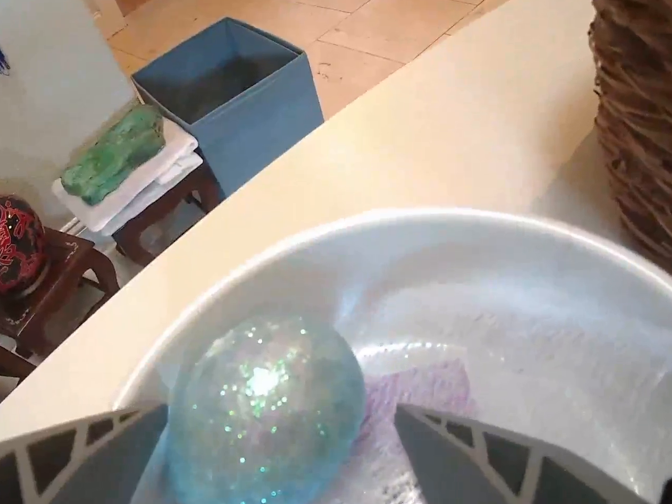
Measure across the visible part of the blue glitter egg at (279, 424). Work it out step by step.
Real size ≈ 4.3 cm
Endpoints: (168, 424), (360, 424)
Apparent size = 360 − 168 = 192 px
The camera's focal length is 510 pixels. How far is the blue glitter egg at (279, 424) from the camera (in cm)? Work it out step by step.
Distance = focal length × real size ÷ apparent size = 510 × 4.3 ÷ 192 = 11.4 cm
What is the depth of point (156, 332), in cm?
19.1
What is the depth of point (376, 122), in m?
0.225
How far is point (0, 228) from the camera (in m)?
0.911
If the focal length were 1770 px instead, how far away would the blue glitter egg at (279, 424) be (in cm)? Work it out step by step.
Distance = focal length × real size ÷ apparent size = 1770 × 4.3 ÷ 192 = 39.6 cm
